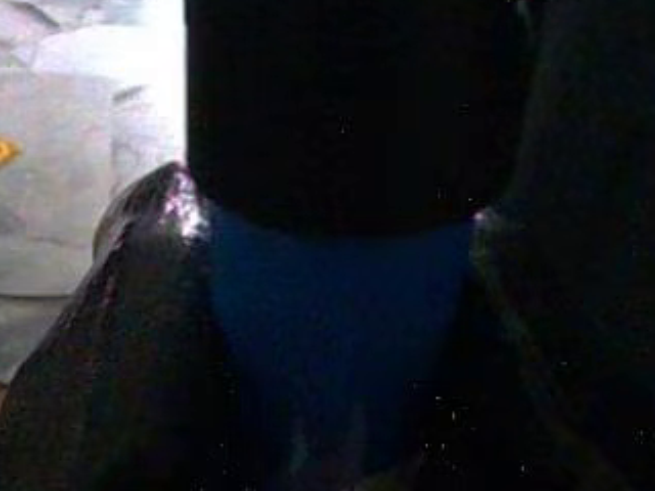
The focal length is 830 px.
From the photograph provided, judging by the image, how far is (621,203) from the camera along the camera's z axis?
0.842m

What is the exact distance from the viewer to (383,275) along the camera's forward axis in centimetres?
6.3

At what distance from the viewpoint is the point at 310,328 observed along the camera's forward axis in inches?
2.58

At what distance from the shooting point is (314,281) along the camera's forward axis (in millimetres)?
62

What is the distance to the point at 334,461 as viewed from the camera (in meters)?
0.074

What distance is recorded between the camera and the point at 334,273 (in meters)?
0.062

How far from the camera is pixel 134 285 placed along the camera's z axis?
6.6cm

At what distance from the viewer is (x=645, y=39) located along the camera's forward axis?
2.516 feet
